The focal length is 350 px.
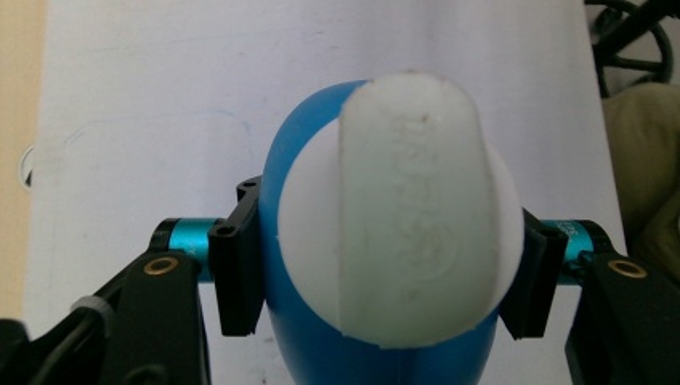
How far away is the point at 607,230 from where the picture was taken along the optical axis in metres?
0.278

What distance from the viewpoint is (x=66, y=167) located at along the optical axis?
12.32 inches

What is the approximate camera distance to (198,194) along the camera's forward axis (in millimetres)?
302

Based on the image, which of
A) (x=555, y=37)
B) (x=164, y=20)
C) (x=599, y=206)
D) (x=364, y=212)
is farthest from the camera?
(x=164, y=20)

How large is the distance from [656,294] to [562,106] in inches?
10.99

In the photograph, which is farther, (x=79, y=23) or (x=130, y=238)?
(x=79, y=23)

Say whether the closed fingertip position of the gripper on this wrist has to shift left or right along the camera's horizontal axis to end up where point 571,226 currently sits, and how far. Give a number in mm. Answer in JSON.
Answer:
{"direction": "right", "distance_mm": 50}

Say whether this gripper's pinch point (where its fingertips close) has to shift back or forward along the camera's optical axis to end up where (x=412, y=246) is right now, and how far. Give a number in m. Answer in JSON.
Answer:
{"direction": "back", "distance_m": 0.054}

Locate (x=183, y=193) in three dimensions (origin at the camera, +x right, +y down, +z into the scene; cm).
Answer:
(-13.7, 0.1, 30.3)

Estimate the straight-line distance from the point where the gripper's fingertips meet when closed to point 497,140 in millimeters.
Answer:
224

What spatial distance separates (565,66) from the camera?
0.299 meters

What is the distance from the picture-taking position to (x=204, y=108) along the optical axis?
31.3cm

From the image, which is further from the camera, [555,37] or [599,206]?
[555,37]

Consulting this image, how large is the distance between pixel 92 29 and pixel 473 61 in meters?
0.359

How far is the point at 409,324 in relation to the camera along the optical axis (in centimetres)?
6.2

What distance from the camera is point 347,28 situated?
1.037ft

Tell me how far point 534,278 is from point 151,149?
1.049ft

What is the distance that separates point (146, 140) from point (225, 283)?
0.933 ft

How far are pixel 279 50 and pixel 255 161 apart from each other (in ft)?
0.344

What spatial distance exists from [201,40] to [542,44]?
1.011ft

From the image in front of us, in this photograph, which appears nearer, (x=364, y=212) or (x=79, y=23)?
(x=364, y=212)

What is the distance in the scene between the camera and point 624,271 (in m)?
0.072

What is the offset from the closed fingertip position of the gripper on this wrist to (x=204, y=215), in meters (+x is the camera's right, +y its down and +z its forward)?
(-0.126, 0.013, 0.185)

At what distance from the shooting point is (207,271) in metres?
0.082

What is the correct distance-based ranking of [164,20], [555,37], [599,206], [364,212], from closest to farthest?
[364,212]
[599,206]
[555,37]
[164,20]

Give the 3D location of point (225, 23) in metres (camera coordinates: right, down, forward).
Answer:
(-0.108, -0.158, 0.324)

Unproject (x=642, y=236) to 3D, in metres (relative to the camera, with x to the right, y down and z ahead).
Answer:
(0.361, 0.053, 0.413)
